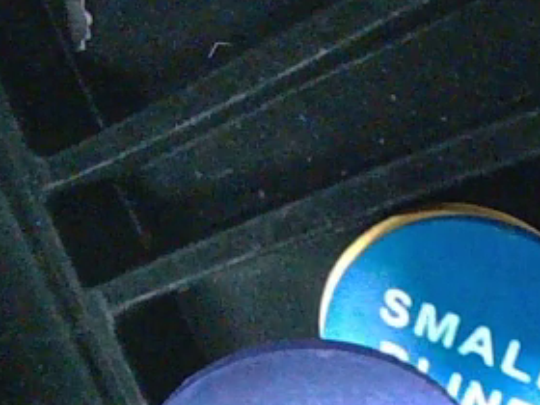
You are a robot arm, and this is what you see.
1. I need to know: is pixel (118, 81) nearer the camera than pixel (361, 251) is?
No.
2. Check if pixel (434, 31) is closer to camera than pixel (33, 288).
Yes.
3. Check: pixel (85, 62) nearer than 30 centimeters to camera?
Yes.
4. Can you tell me which is farther away, pixel (411, 85) or pixel (218, 174)?
Pixel (218, 174).
5. Between pixel (434, 31) and pixel (118, 81), how far is it?
6.2 centimeters.
